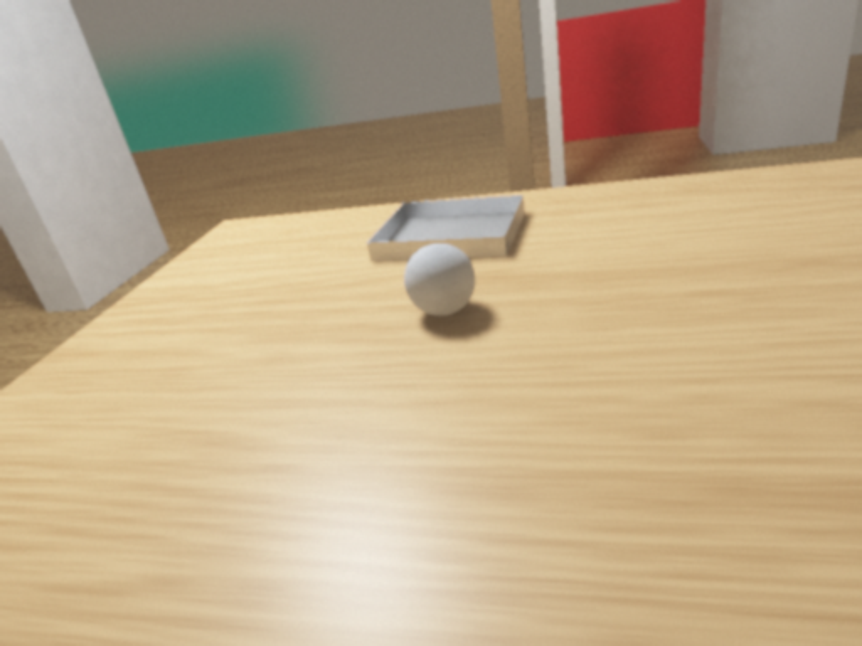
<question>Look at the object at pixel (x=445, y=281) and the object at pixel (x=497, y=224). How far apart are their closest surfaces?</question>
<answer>About 90 mm</answer>
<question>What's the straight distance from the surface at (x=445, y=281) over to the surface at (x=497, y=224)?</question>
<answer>About 248 mm</answer>
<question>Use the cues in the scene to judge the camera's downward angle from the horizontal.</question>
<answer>About 29°</answer>
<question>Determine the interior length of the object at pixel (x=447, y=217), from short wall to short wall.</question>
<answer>About 161 mm</answer>
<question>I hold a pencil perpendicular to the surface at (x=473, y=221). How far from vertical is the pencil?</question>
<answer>About 2°</answer>
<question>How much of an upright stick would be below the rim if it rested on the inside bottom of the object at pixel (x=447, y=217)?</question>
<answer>About 22 mm</answer>
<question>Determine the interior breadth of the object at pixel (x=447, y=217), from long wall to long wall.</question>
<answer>About 133 mm</answer>
